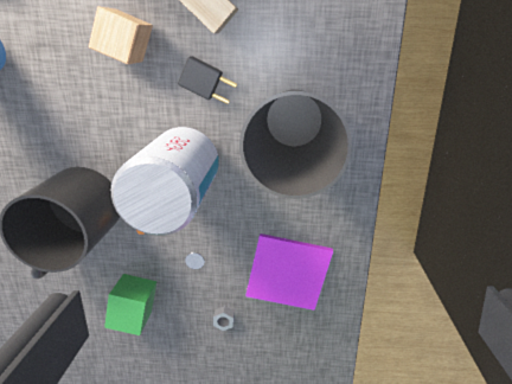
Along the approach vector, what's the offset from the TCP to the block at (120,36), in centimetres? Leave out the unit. 28.0
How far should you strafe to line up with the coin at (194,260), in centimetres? 10.7 to the left
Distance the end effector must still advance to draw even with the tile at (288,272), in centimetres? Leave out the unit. 31.6
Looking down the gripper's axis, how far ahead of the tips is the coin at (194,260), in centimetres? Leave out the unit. 32.4
